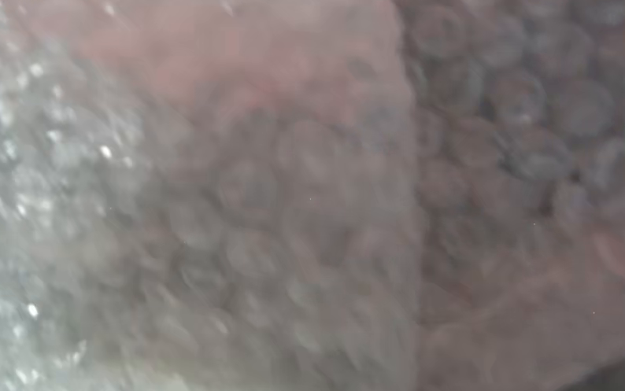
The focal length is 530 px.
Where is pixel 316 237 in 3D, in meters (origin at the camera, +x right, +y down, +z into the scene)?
(0.000, 0.008, 0.115)

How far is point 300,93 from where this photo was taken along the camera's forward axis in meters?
0.110

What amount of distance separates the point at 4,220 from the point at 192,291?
47 mm

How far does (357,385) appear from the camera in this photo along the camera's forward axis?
121 mm

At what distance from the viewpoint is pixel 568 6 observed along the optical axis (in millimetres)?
108

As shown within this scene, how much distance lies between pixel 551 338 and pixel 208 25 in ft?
0.300

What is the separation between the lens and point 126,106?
109 millimetres

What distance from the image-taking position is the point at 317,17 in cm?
10.7

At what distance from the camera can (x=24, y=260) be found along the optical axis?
0.116 metres

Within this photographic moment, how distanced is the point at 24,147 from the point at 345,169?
0.235ft

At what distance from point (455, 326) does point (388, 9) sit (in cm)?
6.2

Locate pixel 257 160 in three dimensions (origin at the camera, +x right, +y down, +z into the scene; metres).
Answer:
(-0.013, -0.007, 0.112)

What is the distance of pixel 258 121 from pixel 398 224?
1.38 inches

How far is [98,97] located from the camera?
0.356ft

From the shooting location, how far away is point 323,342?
120 mm

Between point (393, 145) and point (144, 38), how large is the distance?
56 mm

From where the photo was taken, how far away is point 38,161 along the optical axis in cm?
11.1

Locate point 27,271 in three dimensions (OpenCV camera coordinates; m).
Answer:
(-0.068, 0.017, 0.116)
